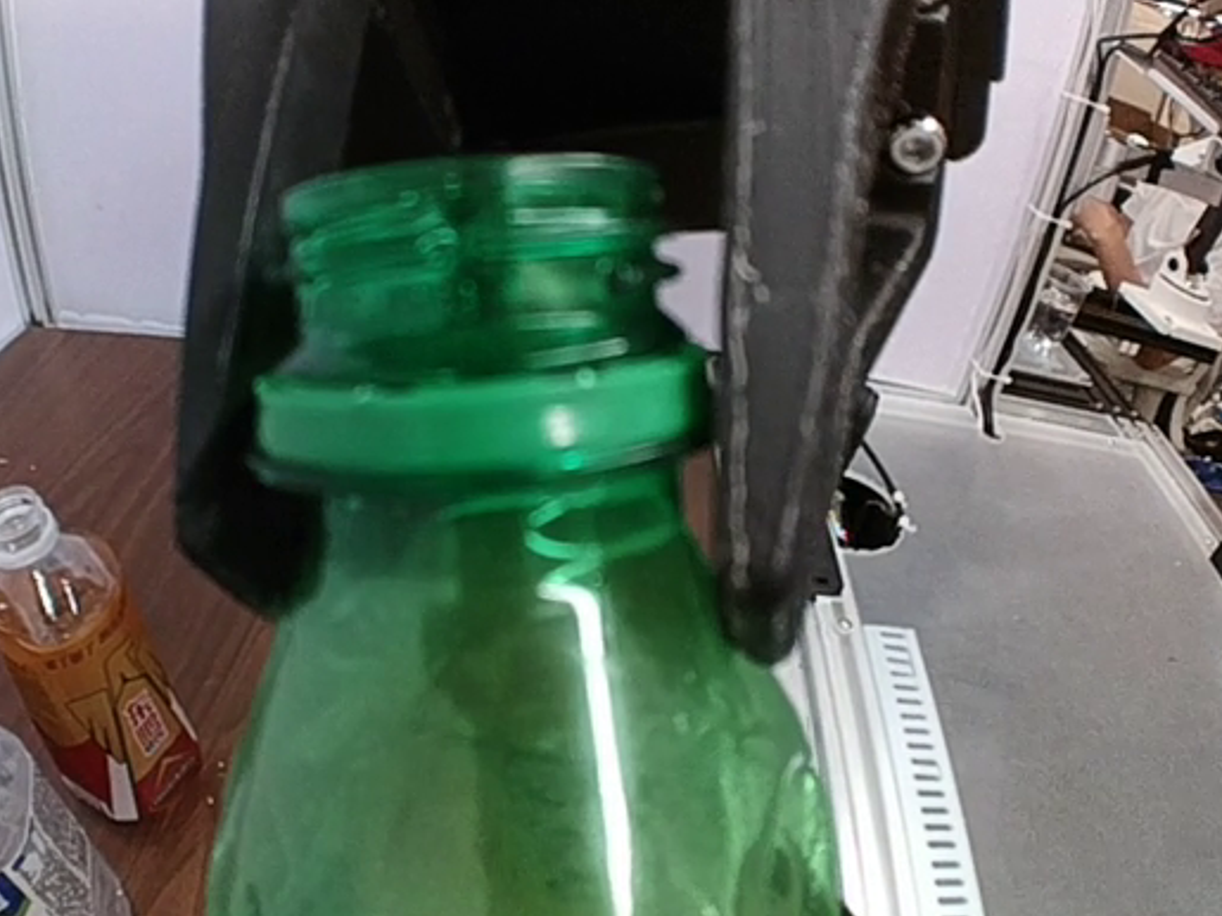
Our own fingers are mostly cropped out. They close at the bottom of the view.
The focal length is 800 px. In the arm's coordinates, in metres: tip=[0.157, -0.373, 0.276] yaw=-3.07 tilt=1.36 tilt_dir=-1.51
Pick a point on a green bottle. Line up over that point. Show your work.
Green bottle: pixel (520, 796)
Where the gripper would land: (546, 889)
Error right in the image ≈ -0.005 m
Error up in the image ≈ -0.016 m (as if seen from straight overhead; perspective puts the point's pixel above the landing spot)
Image right, in the arm's axes = (cos(yaw), sin(yaw)) = (cos(-3.07), sin(-3.07)) = (-0.997, -0.072)
Image up, in the arm's axes = (-sin(yaw), cos(yaw)) = (0.072, -0.997)
Move = error right · image right + error up · image up = -0.005 · (-0.997, -0.072) + (-0.016) · (0.072, -0.997) = (0.004, 0.016) m
Target = tip + move = (0.157, -0.373) + (0.004, 0.016) = (0.161, -0.357) m
Length of the move = √(0.004² + 0.016²) = 0.016 m
Already lined up (within 0.02 m)? 0.016 < 0.02, so yes
